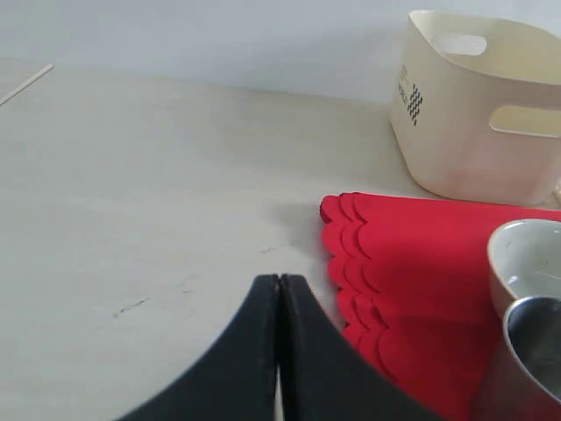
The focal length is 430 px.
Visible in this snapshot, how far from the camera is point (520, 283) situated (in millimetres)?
356

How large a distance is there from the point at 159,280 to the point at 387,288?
182 mm

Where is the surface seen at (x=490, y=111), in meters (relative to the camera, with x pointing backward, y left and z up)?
(-0.399, -0.194, 0.073)

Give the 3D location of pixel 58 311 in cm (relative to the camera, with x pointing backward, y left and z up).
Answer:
(-31.2, 15.8, -8.7)

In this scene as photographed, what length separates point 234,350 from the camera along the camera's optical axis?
0.078 meters

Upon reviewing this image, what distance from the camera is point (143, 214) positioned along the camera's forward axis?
1.332 ft

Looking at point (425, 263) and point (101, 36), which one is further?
point (101, 36)

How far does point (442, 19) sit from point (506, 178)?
25.5 cm

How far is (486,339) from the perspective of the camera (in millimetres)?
318

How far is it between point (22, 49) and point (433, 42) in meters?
0.604

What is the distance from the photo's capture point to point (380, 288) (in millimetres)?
348

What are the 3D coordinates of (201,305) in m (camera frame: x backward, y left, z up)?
(-0.327, 0.059, -0.087)

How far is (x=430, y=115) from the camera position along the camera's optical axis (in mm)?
448

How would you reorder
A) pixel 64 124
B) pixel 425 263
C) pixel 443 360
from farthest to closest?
1. pixel 64 124
2. pixel 425 263
3. pixel 443 360

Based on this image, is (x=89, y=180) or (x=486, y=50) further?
(x=486, y=50)

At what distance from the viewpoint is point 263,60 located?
0.641 metres

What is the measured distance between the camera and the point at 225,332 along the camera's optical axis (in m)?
0.085

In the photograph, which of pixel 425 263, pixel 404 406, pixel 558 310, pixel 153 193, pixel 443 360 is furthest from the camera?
pixel 153 193

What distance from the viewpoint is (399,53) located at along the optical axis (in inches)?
24.52

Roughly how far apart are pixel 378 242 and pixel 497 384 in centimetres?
16.7

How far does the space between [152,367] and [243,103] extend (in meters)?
0.416

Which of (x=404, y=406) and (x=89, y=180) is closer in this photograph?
(x=404, y=406)

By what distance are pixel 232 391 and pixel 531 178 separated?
1.512 feet
